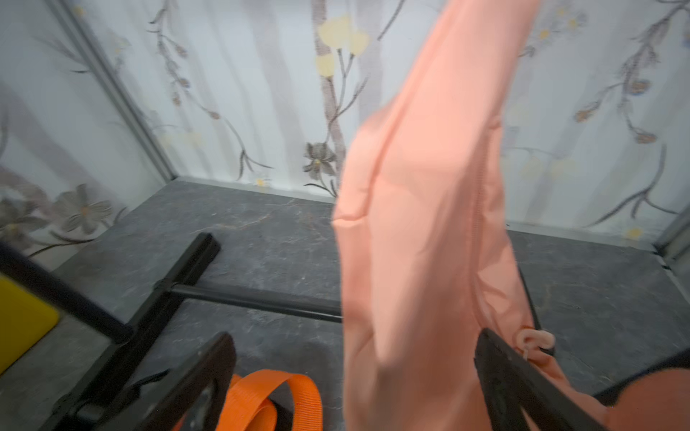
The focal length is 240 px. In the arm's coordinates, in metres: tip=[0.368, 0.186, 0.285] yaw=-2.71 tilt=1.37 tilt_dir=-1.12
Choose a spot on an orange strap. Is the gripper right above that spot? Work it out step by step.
Orange strap: pixel (248, 413)
Going straight down, the gripper lands: below the picture
Offset right in the picture: about -0.114 m
Offset up in the picture: about 0.023 m
Picture right, in the arm's axes = (cos(yaw), sin(yaw)) = (cos(-2.71), sin(-2.71)) = (-0.908, -0.418)
Picture up, in the arm's axes = (-sin(yaw), cos(yaw)) = (0.418, -0.908)
Move = offset right * picture right + offset up * picture up = -0.114 * (-0.908, -0.418) + 0.023 * (0.418, -0.908) = (0.113, 0.027) m
New position = tip + move = (0.368, 0.186) + (0.113, 0.027) = (0.481, 0.213) m
Distance to move = sqrt(0.113^2 + 0.027^2) = 0.116 m
Lined up (within 0.02 m)? 0.116 >= 0.02, so no
